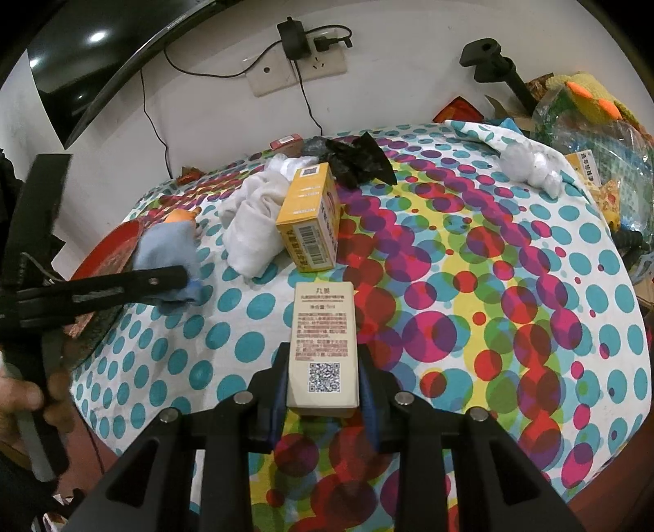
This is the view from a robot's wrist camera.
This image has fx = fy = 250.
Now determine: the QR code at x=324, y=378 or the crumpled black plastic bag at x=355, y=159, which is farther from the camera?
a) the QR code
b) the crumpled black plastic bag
b
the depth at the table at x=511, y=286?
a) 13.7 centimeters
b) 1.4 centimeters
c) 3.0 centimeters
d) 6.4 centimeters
a
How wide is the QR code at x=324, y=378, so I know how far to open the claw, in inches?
0.5 inches
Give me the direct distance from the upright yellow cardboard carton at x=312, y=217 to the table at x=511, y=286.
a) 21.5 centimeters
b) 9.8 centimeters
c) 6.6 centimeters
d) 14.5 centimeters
d
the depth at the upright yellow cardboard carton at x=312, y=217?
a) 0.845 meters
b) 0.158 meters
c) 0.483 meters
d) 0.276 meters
b
